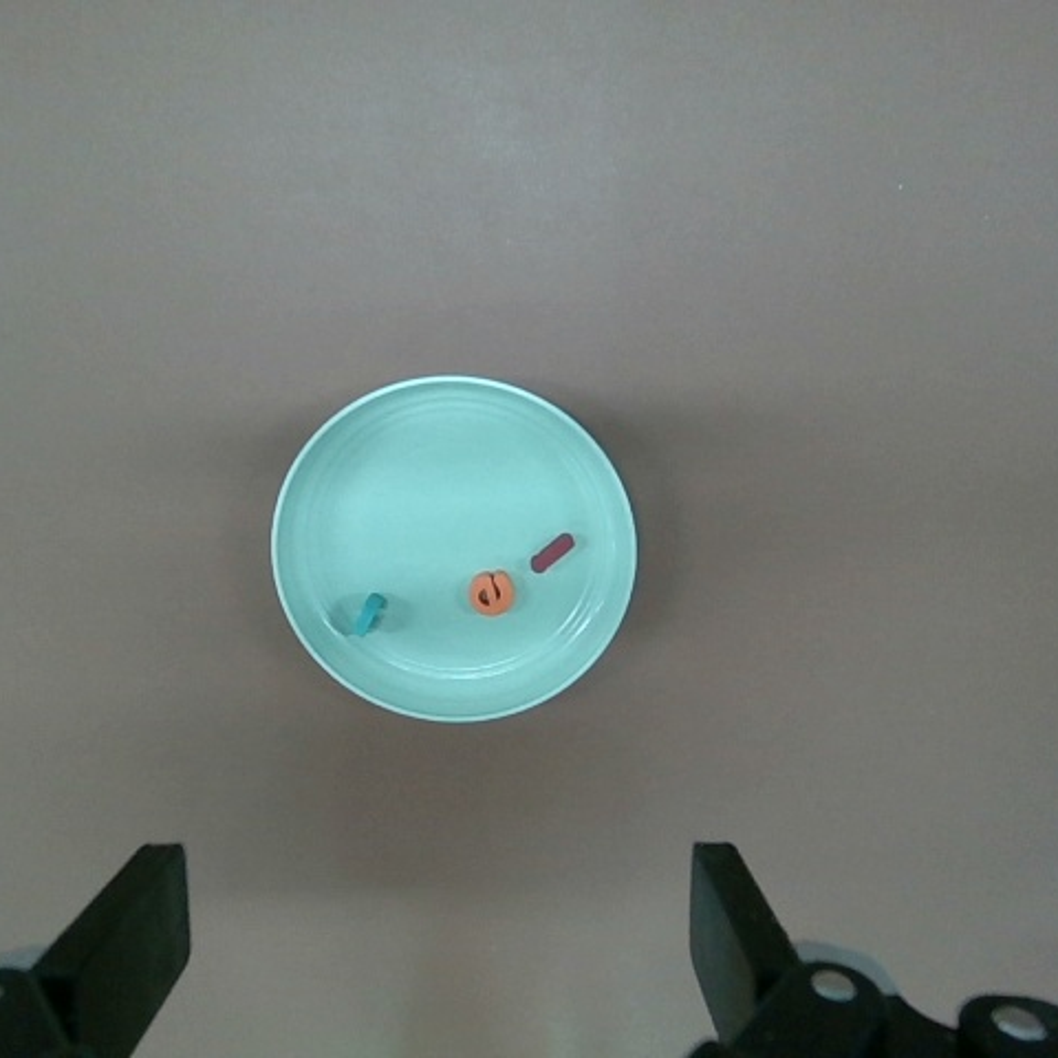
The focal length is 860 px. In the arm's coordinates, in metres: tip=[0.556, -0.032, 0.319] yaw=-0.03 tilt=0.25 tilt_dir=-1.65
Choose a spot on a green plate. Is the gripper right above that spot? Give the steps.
Green plate: pixel (437, 483)
Going straight down, the gripper lands at: (483, 458)
Gap right in the image ≈ -0.026 m
Gap up in the image ≈ -0.014 m
Image right, in the arm's axes = (cos(yaw), sin(yaw)) = (cos(-0.03), sin(-0.03)) = (1.000, -0.030)
Image up, in the arm's axes = (-sin(yaw), cos(yaw)) = (0.030, 1.000)
Move = gap right × image right + gap up × image up = -0.026 × (1.000, -0.030) + (-0.014) × (0.030, 1.000) = (-0.026, -0.013) m
Goal = tip + move = (0.556, -0.032) + (-0.026, -0.013) = (0.530, -0.045) m
Distance to move = √((-0.026)² + (-0.013)²) = 0.029 m
Lined up (within 0.02 m)? 0.029 ≥ 0.02, so no
